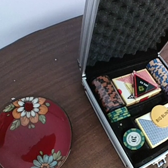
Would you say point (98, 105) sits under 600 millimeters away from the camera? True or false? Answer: true
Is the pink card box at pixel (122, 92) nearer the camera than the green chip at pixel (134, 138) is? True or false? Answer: false
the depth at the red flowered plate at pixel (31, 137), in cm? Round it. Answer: about 29 centimeters
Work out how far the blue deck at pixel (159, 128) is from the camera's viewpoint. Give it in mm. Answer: about 279 millimeters
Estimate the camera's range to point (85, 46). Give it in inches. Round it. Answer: about 10 inches
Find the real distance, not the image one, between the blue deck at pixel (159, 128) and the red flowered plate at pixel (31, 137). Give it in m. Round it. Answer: about 0.24 meters
